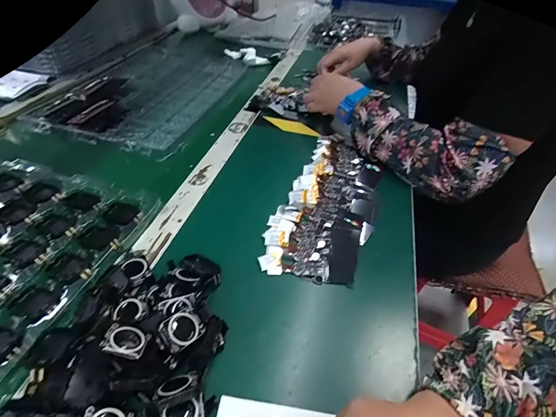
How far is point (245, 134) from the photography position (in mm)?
608

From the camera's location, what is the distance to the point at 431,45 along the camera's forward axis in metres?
0.80

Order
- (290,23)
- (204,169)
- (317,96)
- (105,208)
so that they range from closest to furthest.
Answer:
(105,208), (204,169), (317,96), (290,23)

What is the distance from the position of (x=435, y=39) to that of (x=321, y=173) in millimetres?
564

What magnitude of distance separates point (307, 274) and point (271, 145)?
0.913 feet

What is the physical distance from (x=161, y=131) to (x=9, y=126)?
266 millimetres

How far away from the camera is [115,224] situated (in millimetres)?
421

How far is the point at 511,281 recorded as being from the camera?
73.6cm

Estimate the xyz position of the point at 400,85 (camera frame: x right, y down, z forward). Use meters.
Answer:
(0.299, -0.300, 0.788)

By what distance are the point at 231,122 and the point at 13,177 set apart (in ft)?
1.19

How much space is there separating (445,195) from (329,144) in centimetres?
21.1

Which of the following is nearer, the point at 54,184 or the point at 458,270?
the point at 54,184

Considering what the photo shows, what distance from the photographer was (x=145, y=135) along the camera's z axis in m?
0.59

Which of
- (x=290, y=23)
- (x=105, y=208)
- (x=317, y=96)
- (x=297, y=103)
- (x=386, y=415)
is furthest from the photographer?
(x=290, y=23)

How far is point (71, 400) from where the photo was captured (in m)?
0.26

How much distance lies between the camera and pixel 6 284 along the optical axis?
351 millimetres

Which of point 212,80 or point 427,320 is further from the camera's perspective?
point 427,320

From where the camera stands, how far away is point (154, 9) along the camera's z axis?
103.3cm

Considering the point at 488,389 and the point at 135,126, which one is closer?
the point at 488,389

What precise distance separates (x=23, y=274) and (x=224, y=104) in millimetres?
493

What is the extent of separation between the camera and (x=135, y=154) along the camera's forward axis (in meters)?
0.55

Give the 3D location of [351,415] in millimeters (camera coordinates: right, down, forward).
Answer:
(55, 153, 240)

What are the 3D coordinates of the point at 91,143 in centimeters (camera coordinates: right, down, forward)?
(-32.0, -11.2, 55.6)
